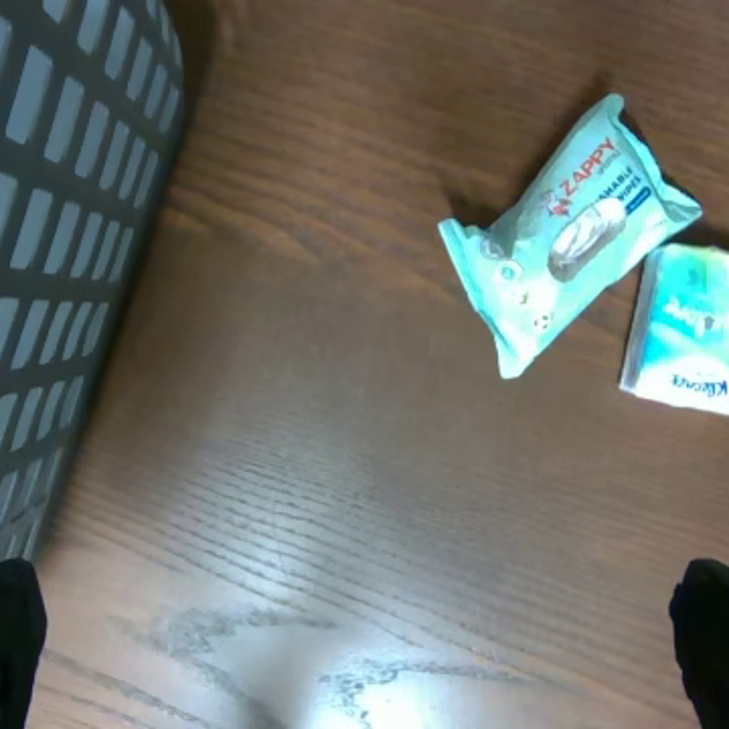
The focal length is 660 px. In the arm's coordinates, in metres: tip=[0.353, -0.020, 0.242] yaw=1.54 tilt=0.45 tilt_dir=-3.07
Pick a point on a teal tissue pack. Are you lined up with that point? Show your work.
Teal tissue pack: pixel (703, 286)
Spot straight below the gripper: (373, 427)
Error right in the image ≈ 0.153 m
Error up in the image ≈ 0.071 m
Image right, in the arm's axes = (cos(yaw), sin(yaw)) = (cos(1.54), sin(1.54)) = (0.031, 1.000)
Image up, in the arm's axes = (-sin(yaw), cos(yaw)) = (-1.000, 0.031)
Move = error right × image right + error up × image up = 0.153 × (0.031, 1.000) + 0.071 × (-1.000, 0.031) = (-0.066, 0.155) m
Goal = tip + move = (0.353, -0.020) + (-0.066, 0.155) = (0.287, 0.135) m
Distance to move = √((-0.066)² + 0.155²) = 0.168 m
Lined up (within 0.02 m)? 0.168 ≥ 0.02, so no
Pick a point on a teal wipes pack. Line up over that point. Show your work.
Teal wipes pack: pixel (596, 213)
Spot straight below the gripper: (373, 427)
Error right in the image ≈ 0.101 m
Error up in the image ≈ 0.102 m
Image right, in the arm's axes = (cos(yaw), sin(yaw)) = (cos(1.54), sin(1.54)) = (0.031, 1.000)
Image up, in the arm's axes = (-sin(yaw), cos(yaw)) = (-1.000, 0.031)
Move = error right × image right + error up × image up = 0.101 × (0.031, 1.000) + 0.102 × (-1.000, 0.031) = (-0.099, 0.104) m
Goal = tip + move = (0.353, -0.020) + (-0.099, 0.104) = (0.254, 0.084) m
Distance to move = √((-0.099)² + 0.104²) = 0.144 m
Already lined up (within 0.02 m)? 0.144 ≥ 0.02, so no
